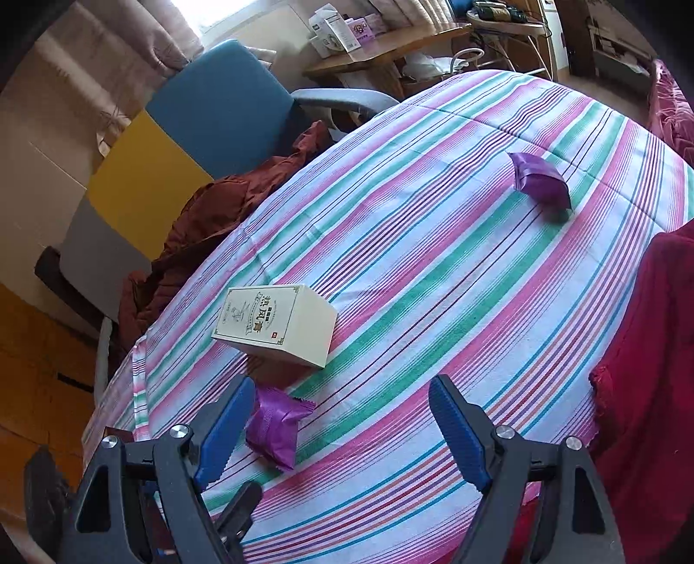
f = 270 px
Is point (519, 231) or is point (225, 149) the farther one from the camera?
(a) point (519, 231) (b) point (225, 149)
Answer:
b
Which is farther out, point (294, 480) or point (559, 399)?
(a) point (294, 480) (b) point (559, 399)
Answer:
a
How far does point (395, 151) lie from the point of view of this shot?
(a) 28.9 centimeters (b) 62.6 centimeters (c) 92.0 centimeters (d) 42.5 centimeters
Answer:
a
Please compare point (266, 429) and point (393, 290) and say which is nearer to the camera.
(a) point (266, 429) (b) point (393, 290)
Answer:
a
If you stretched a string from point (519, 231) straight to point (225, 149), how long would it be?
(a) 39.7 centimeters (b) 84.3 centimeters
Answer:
b
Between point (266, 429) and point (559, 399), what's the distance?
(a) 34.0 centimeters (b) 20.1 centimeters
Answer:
b
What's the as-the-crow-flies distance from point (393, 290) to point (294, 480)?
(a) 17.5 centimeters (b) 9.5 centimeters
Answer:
a
